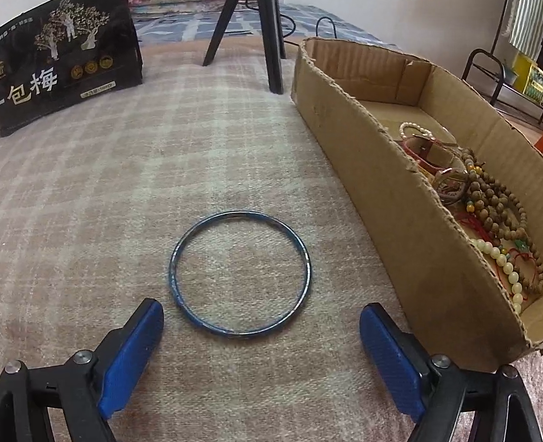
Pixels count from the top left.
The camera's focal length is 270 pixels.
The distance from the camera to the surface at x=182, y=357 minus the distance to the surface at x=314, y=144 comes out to -101 mm.
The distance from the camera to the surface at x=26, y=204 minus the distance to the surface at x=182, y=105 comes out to -89 mm.
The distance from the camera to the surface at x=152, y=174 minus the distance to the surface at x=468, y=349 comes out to 97 mm.
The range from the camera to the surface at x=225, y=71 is 303 mm.
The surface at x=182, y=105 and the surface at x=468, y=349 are 277 mm apart.
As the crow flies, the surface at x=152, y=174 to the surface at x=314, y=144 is 122 mm.
